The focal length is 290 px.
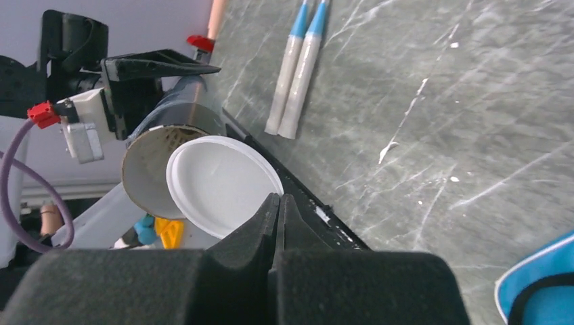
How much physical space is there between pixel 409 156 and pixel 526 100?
0.399ft

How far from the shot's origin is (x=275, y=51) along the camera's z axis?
525 mm

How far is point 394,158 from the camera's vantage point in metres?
0.360

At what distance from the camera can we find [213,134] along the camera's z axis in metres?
0.193

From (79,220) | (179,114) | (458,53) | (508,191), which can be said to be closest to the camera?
(179,114)

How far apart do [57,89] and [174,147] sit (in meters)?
0.284

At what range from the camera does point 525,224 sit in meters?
0.267

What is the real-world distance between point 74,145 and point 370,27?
1.204 ft

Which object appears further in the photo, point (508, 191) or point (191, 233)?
point (191, 233)

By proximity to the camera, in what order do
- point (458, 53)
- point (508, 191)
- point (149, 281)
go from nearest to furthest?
point (149, 281)
point (508, 191)
point (458, 53)

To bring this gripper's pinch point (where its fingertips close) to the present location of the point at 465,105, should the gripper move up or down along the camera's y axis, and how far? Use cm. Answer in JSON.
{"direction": "up", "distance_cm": 7.7}

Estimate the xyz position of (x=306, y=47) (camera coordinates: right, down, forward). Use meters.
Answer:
(0.021, -0.171, 0.438)

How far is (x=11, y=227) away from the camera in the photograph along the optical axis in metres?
0.324

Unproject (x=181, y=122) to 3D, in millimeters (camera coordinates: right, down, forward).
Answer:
(-68, -24, 178)

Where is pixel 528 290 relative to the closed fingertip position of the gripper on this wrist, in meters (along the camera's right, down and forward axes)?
(0.203, 0.089, 0.094)

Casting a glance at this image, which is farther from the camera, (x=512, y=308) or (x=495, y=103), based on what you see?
(x=495, y=103)

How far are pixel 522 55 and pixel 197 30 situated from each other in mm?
638

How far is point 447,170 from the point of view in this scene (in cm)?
31.6

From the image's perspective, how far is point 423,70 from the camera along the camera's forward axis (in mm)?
335

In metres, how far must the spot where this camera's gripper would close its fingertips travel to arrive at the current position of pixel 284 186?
0.352

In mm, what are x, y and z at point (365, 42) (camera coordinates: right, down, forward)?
(97, -159, 390)

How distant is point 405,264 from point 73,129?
1.081 feet

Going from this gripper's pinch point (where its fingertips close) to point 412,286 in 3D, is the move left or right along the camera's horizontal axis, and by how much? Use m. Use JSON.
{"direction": "right", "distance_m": 0.018}

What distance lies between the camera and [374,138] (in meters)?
0.379

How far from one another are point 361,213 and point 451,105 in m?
0.172

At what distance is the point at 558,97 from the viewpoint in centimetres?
25.1

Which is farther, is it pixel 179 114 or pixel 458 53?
pixel 458 53
